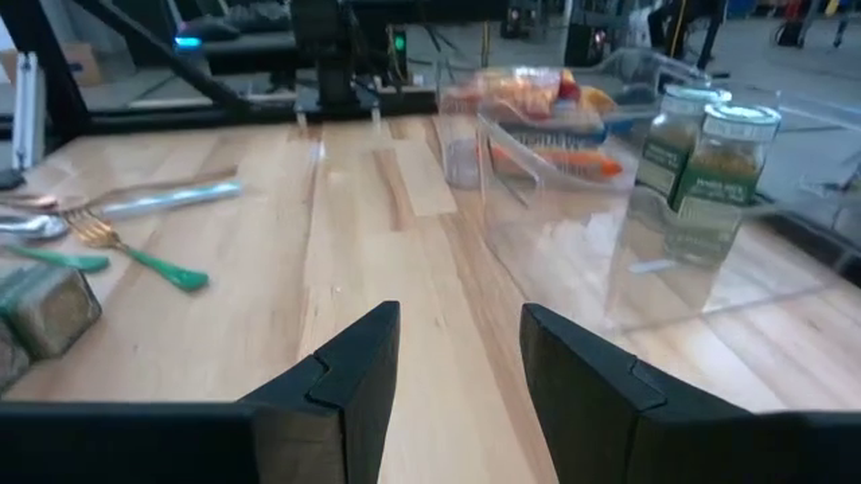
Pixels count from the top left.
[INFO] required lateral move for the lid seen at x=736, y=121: right
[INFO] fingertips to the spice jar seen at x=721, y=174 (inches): 10.0
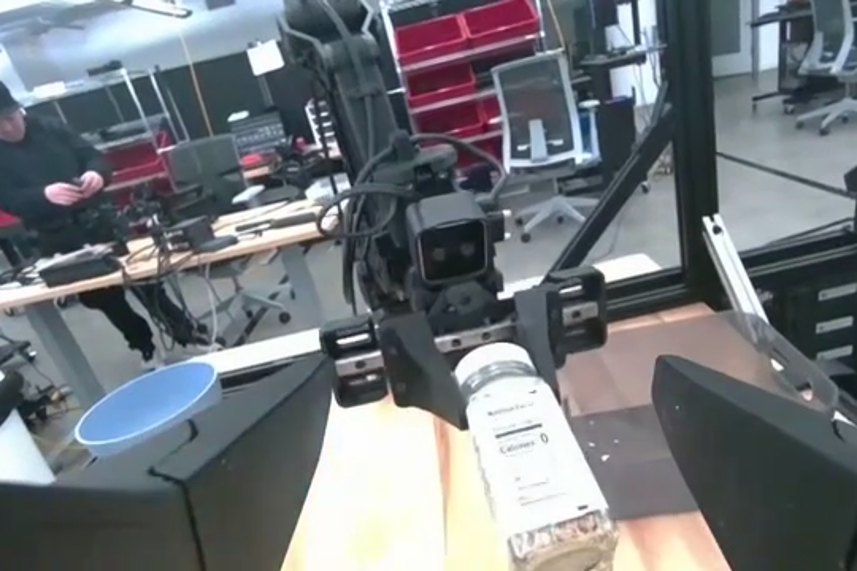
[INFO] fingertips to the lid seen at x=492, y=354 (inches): 5.0
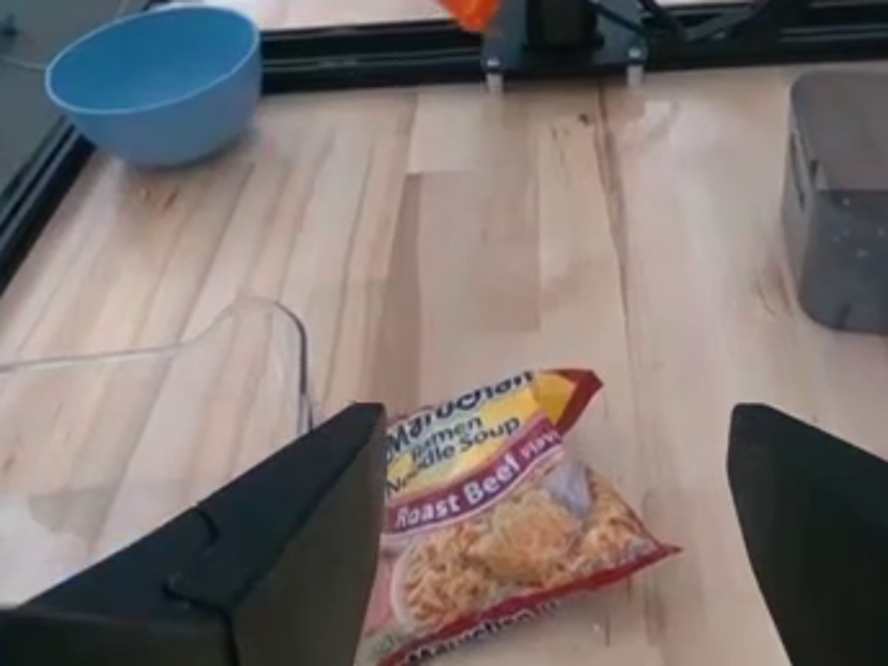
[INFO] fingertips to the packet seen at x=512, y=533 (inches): 9.1
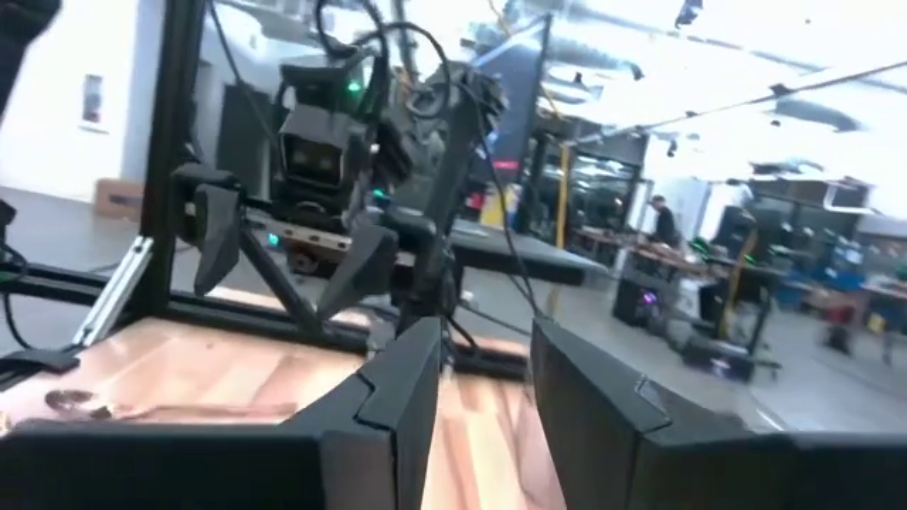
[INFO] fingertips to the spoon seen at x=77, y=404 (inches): 15.6
